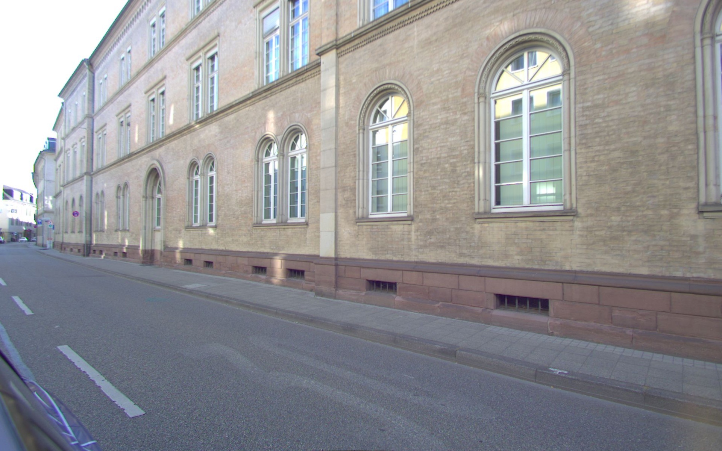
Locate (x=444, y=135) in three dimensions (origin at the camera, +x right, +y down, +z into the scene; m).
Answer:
(1.64, -1.59, 6.93)

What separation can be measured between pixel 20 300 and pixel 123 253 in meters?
14.5

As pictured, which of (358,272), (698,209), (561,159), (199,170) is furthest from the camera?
(199,170)

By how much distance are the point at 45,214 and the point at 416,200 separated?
63.0 m

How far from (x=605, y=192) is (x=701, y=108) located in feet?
4.42

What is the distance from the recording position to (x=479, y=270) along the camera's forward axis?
6375 millimetres

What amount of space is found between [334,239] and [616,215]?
5511 millimetres

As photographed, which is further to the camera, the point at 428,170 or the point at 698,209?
the point at 428,170

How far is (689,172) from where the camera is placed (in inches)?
180

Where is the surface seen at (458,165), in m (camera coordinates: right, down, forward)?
(1.85, -1.03, 6.72)

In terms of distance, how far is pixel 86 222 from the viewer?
27400 millimetres

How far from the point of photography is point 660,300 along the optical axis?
467 cm

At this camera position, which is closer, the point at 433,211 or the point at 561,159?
the point at 561,159

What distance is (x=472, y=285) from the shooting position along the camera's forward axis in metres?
6.39

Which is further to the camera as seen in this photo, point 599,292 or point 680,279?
point 599,292

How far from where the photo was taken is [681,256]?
461 cm

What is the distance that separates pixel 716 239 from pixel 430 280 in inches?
155

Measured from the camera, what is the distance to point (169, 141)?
17.1m

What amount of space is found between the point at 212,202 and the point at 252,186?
131 inches

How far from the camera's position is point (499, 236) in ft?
20.3

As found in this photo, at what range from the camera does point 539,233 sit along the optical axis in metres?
5.77

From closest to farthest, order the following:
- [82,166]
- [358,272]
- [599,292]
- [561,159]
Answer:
[599,292] < [561,159] < [358,272] < [82,166]

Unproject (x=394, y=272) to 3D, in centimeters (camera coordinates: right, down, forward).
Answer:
(79, 95, 760)
